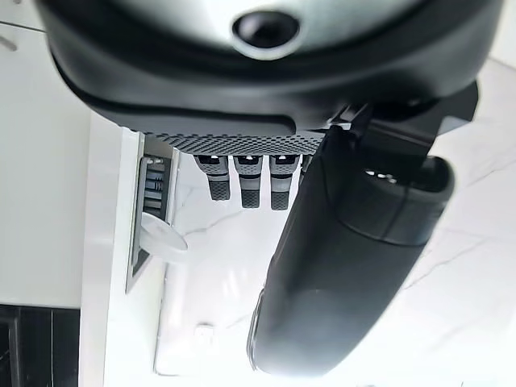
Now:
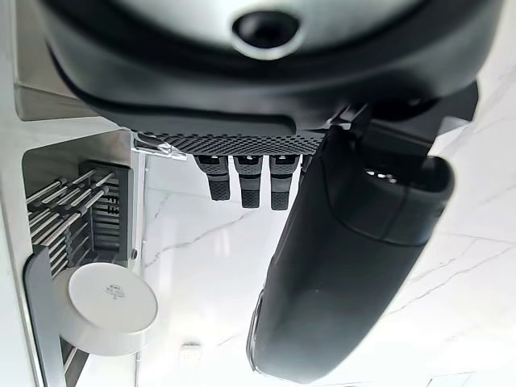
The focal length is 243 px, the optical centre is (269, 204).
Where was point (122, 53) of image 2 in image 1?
on the gripper
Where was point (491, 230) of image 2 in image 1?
hidden
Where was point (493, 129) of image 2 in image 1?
hidden
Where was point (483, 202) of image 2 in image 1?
hidden
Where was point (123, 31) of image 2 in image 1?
on the gripper
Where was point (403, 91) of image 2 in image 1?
on the gripper
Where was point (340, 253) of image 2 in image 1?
on the gripper
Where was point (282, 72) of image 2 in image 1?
on the gripper
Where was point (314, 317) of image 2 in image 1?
on the gripper
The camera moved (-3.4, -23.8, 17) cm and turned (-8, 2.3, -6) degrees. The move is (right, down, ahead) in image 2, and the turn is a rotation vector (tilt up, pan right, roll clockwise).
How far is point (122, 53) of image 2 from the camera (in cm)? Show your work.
In image 1: it moves with the camera, so can't triangulate
Depth by eye ≈ 4.9 cm
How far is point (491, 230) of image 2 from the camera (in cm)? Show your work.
In image 1: hidden, so can't triangulate
Depth by eye ≈ 79.7 cm
